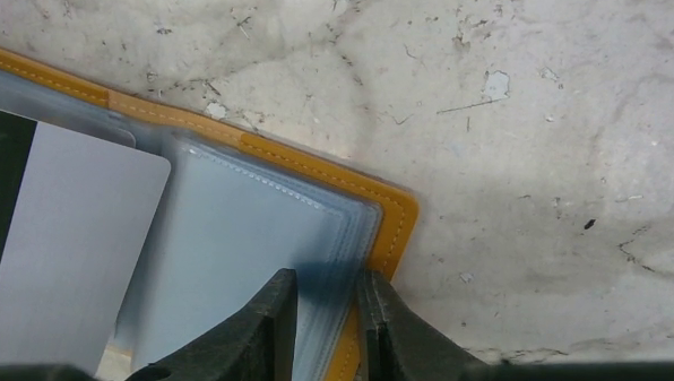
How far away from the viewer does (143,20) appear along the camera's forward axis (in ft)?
0.491

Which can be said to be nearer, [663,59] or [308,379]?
[663,59]

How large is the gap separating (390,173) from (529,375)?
0.381ft

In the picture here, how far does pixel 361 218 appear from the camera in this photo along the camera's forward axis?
146 mm

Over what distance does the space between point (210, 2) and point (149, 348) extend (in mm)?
121

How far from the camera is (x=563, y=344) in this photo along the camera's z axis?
0.151m

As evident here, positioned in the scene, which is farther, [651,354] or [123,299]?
[123,299]

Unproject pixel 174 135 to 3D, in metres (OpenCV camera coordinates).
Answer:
(-0.050, -0.017, 0.154)

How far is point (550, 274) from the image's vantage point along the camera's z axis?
5.70 inches

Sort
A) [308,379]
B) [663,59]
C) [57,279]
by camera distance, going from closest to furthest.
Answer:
[663,59], [57,279], [308,379]

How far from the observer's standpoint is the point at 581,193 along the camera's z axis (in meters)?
0.135

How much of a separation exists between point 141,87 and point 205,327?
0.268 feet

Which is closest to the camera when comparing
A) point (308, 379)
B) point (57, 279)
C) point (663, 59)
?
point (663, 59)

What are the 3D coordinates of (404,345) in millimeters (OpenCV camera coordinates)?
(12, 27, 85)

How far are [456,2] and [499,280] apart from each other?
82 mm

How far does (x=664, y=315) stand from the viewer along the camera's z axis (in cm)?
14.1

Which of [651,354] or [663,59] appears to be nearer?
[663,59]

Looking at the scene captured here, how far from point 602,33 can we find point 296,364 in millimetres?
133

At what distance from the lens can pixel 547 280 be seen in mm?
146

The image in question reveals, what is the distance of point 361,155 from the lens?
0.147 m

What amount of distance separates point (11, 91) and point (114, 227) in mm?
59

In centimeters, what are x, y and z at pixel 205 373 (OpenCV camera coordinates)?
(-2.0, 2.7, 7.2)

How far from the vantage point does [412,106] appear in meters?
0.139
